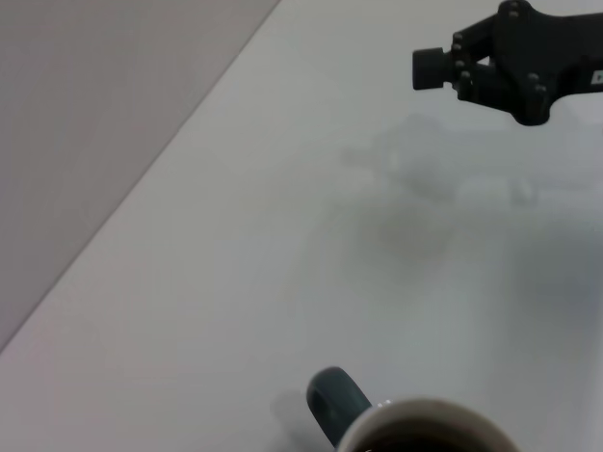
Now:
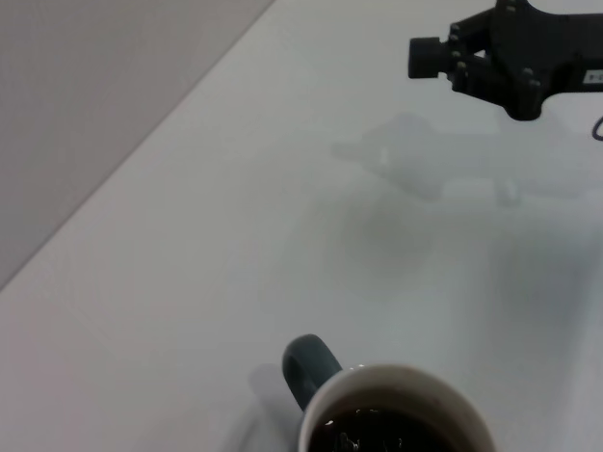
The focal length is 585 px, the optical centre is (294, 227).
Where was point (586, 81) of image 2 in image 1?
[594, 82]
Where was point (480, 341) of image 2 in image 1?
[503, 349]
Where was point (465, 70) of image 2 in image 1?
[470, 79]
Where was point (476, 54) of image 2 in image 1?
[480, 62]
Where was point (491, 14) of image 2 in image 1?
[494, 21]
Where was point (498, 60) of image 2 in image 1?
[502, 67]
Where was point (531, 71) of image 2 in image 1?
[536, 76]
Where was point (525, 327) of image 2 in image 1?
[548, 331]
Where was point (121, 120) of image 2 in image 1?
[129, 148]
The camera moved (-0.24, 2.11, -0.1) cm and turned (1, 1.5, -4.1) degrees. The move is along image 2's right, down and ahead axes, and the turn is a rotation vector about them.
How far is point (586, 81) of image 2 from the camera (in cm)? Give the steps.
Match in image 1: (594, 82)
Lens distortion: small
With the camera's turn undone = (594, 82) rotated by (-1, -1.5, 4.1) degrees = (583, 115)
Parallax in y = 115 - 81 = 34 px
Pixels from centre = 115 - 227 = -112 px
Depth = (focal length * move down - pixels from centre * move ahead) / parallax = (585 * 2.11 - (-112) * (-0.1)) / 34 = (1234.35 - 11.2) / 34 = 1223.15 / 34 = 36.0 cm
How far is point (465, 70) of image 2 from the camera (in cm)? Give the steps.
Match in image 1: (470, 79)
Lens distortion: small
With the camera's turn undone = (470, 79) rotated by (-1, -1.5, 4.1) degrees = (462, 103)
Parallax in y = 103 - 70 = 33 px
Pixels from centre = 103 - 227 = -124 px
Depth = (focal length * move down - pixels from centre * move ahead) / parallax = (585 * 2.11 - (-124) * (-0.1)) / 33 = (1234.35 - 12.4) / 33 = 1221.95 / 33 = 37.0 cm
